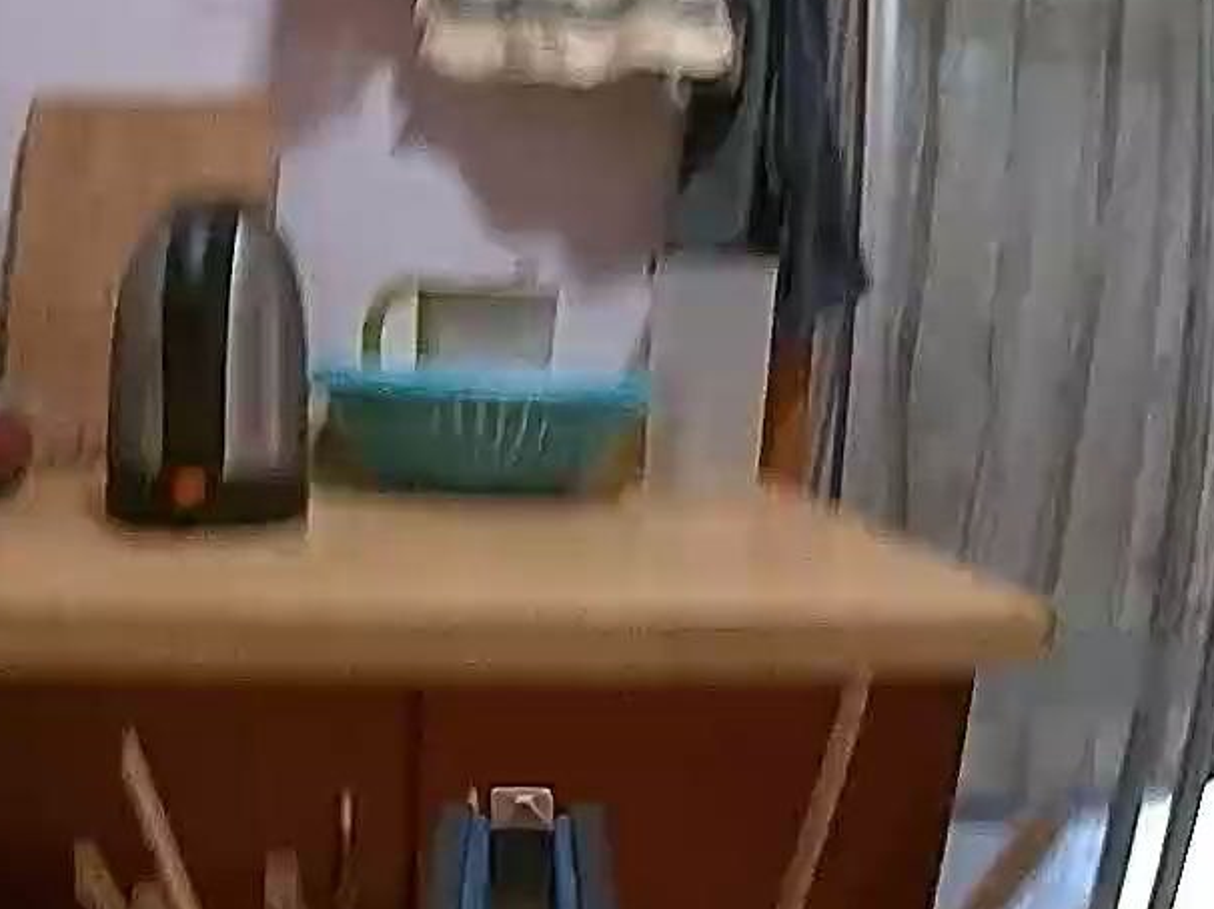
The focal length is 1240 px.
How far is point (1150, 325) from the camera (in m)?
1.650
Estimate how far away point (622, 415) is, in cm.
99.9
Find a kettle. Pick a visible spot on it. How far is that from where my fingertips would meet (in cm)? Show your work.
Where the fingertips would meet: at (518, 864), depth ≈ 13.1 cm
Kettle: at (205, 311), depth ≈ 77.5 cm
Forward = object depth − fingertip depth = 77.5 − 13.1 = 64.4 cm
Right of the fingertips ≈ -20.5 cm
Down from the fingertips ≈ -18.5 cm
Straight-line distance = √(forward² + right² + down²) = √(64.4² + (-20.5)² + (-18.5)²) = 70.1 cm
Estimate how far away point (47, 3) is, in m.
1.081
